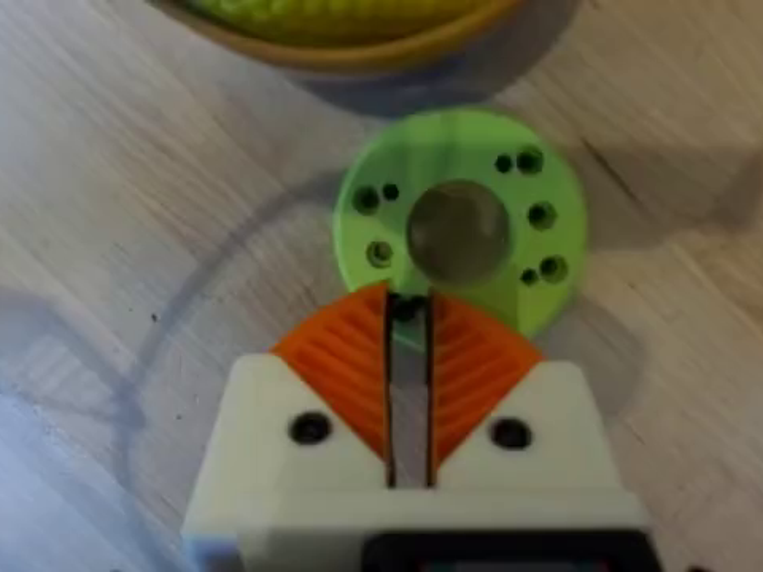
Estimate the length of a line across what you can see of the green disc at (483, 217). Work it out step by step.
Real span ≈ 8.5 cm
Edges: (346, 180), (584, 244)
Apparent span = √((584 − 346)² + (244 − 180)²) = 246 px
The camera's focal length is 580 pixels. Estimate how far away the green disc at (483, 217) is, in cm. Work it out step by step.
Distance from the camera = focal length × real span ÷ apparent span = 580 × 8.5 ÷ 246 = 20.0 cm
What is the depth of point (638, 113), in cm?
21.1
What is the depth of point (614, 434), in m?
0.228
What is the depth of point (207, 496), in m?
0.124
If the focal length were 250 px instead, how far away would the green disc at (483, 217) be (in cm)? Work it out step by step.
Distance from the camera = focal length × real span ÷ apparent span = 250 × 8.5 ÷ 246 = 8.6 cm
